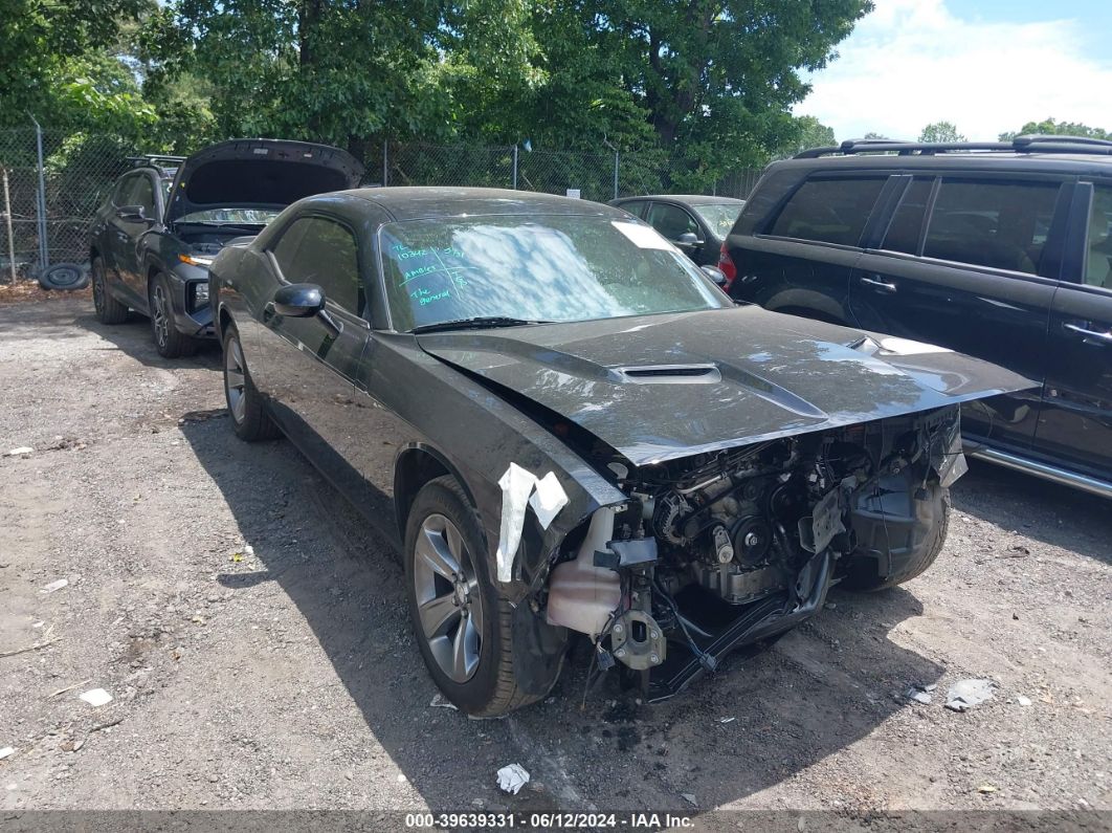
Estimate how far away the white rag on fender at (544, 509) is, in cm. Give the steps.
Opposite edges: (563, 488), (497, 578)
Real span ≈ 32.4 cm
Span in pixels = √((563 − 497)² + (578 − 488)²) = 112 px
Focal length ≈ 910 px
Depth = focal length × real span ÷ span in pixels = 910 × 32.4 ÷ 112 = 263.2 cm
